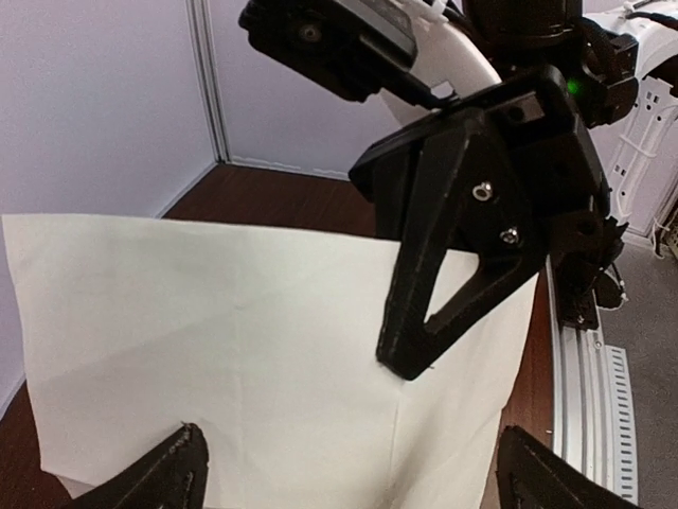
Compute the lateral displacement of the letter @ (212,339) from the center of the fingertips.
3.3 centimeters to the left.
